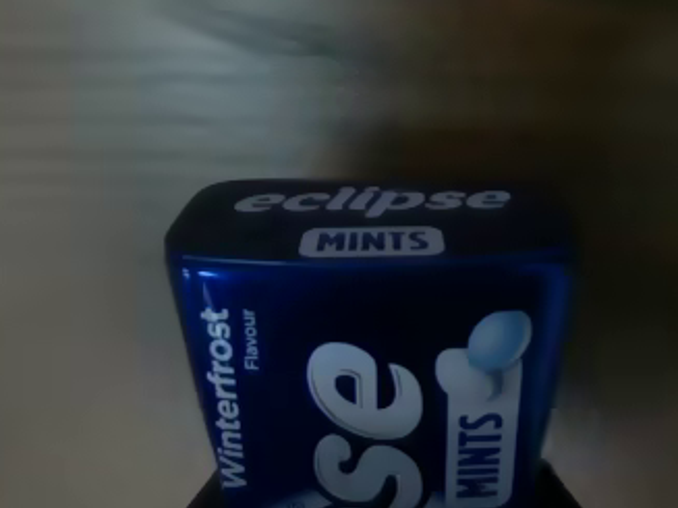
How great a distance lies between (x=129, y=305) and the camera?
12.7 centimetres

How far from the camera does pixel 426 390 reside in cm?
6.1

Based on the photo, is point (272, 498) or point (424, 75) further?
point (424, 75)

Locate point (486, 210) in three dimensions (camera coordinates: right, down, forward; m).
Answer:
(0.014, -0.004, 0.065)

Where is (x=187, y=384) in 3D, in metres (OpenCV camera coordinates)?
(-0.028, 0.025, 0.131)

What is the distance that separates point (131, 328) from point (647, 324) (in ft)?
0.305

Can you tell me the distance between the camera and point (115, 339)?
0.427ft

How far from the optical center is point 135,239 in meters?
0.122

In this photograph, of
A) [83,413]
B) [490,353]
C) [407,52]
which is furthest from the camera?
[83,413]

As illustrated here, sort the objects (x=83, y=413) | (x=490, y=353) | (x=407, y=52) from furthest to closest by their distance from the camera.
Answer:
(x=83, y=413), (x=407, y=52), (x=490, y=353)

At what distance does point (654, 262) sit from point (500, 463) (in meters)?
0.063

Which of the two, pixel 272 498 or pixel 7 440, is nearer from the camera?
pixel 272 498

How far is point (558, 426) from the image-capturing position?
0.402ft

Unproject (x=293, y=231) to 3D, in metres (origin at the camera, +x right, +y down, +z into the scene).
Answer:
(-0.004, -0.002, 0.064)

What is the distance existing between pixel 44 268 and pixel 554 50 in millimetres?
95

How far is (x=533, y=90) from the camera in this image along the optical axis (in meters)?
0.104

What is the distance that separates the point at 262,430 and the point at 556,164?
2.64 inches

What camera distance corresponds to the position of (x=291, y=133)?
111mm

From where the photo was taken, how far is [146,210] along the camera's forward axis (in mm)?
120

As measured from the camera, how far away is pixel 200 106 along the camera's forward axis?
0.112 m

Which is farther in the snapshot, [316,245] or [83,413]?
[83,413]

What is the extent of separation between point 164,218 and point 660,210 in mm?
83
